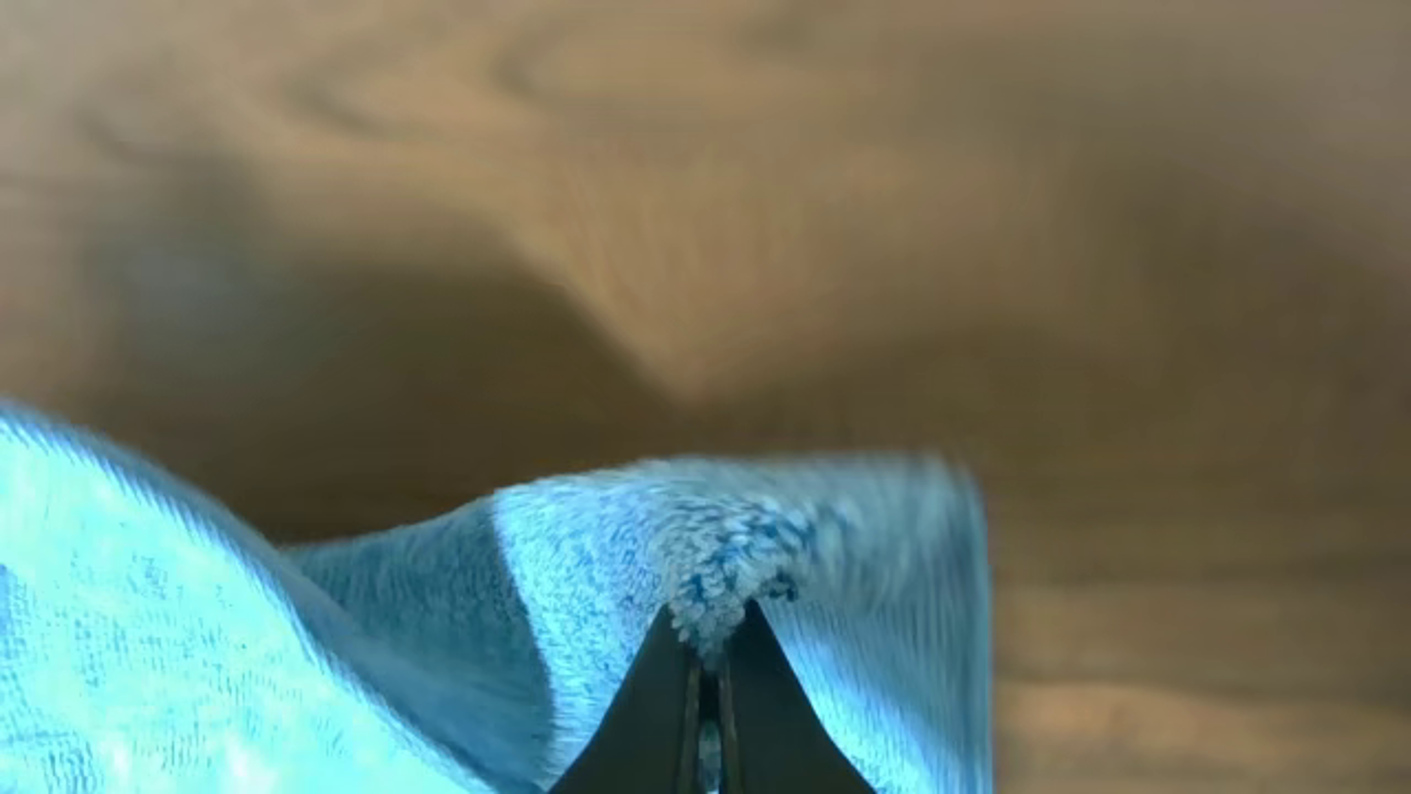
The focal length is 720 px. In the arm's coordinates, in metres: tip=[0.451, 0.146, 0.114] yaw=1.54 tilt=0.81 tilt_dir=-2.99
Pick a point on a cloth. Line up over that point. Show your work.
Cloth: pixel (159, 662)
Spot straight below the gripper: (779, 661)
Gap right in the image ≈ -0.163 m
Gap up in the image ≈ -0.002 m
Image right, in the arm's axes = (cos(yaw), sin(yaw)) = (cos(1.54), sin(1.54)) = (0.031, 1.000)
Image up, in the arm's axes = (-sin(yaw), cos(yaw)) = (-1.000, 0.031)
Move = gap right * image right + gap up * image up = -0.163 * (0.031, 1.000) + (-0.002) * (-1.000, 0.031) = (-0.003, -0.163) m
Target = tip + move = (0.451, 0.146) + (-0.003, -0.163) = (0.448, -0.017) m
Length of the move = sqrt((-0.003)^2 + (-0.163)^2) = 0.163 m
Lined up to begin with (within 0.02 m)? 0.163 >= 0.02, so no
